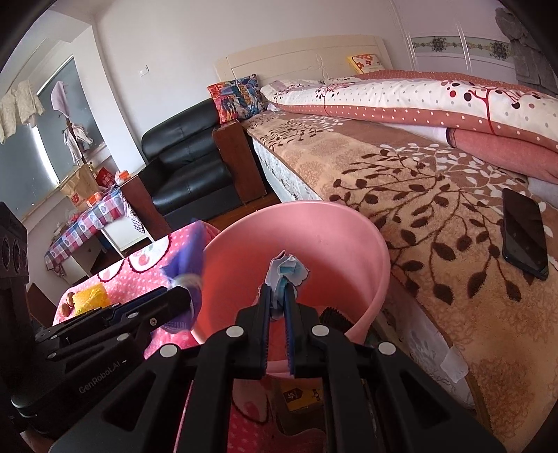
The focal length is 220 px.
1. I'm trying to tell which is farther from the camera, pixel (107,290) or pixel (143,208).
pixel (143,208)
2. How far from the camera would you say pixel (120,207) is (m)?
1.19
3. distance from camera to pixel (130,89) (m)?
1.25
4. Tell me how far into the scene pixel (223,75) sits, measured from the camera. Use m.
1.35
